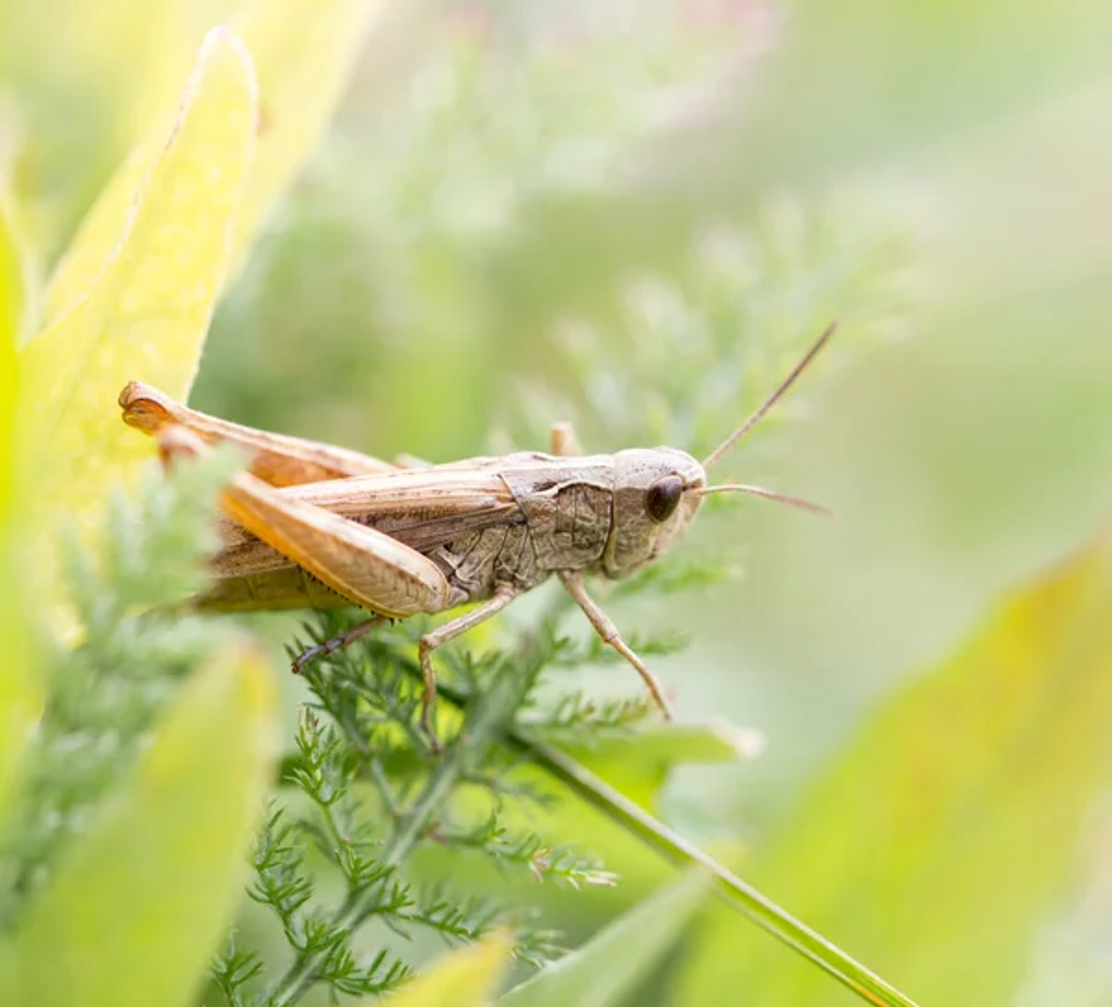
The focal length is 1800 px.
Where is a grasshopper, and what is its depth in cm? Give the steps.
Position in the image: (442, 525)
Edge pixels: (219, 525), (820, 509)
Size in pixels = √((820 − 219)² + (525 − 509)²) = 601 px
Actual size ≈ 2.1 cm
Depth = focal length × actual size / size in pixels = 1800 × 2.1 / 601 = 6.3 cm
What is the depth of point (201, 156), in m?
0.046
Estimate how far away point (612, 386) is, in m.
0.067
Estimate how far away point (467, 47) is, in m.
0.072
